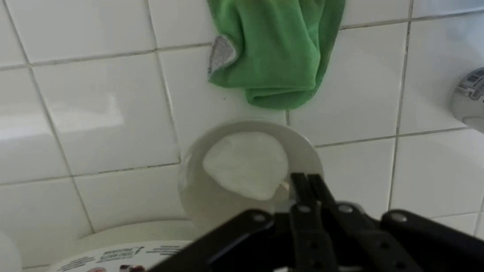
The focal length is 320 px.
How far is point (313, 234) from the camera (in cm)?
10.3
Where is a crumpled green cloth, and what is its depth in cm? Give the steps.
Position in the image: (278, 57)
Edges: (211, 55), (330, 55)
Size in pixels = 330 - 211 = 119 px
Real size ~ 10.5 cm
Distance = focal length * real size / size in pixels = 320 * 10.5 / 119 = 28.2 cm
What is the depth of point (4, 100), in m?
0.29
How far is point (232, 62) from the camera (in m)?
0.27
